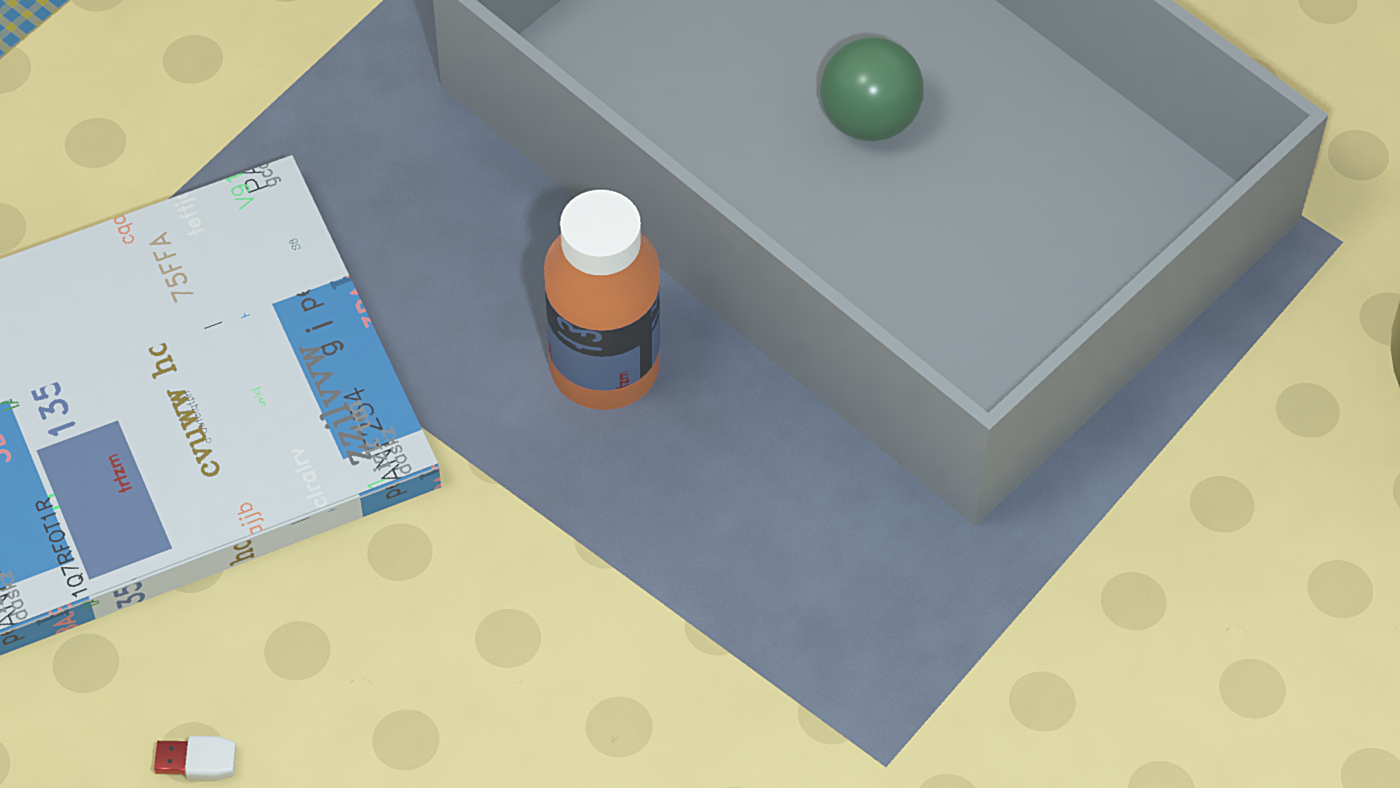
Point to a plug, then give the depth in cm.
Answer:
(197, 758), 135.0 cm

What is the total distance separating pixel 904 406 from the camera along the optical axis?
138.8 cm

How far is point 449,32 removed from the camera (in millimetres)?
1474

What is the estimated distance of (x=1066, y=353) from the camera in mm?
1364

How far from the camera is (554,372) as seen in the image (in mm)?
1436

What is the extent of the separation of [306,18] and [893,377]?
32.5 cm

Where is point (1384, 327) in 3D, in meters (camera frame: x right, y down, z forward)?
(0.276, -0.027, 1.460)

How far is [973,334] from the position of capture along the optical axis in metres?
1.45

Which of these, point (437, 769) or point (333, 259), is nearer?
point (437, 769)

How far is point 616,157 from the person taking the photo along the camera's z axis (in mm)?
1433

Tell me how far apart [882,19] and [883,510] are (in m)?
0.24

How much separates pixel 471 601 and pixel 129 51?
302 millimetres

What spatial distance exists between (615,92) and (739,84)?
5.2cm

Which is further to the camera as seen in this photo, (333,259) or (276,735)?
(333,259)

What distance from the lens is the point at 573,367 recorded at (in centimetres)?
141.5

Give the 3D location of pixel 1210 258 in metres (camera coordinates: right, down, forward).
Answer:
(0.201, -0.053, 1.423)

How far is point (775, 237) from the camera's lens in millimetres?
1476
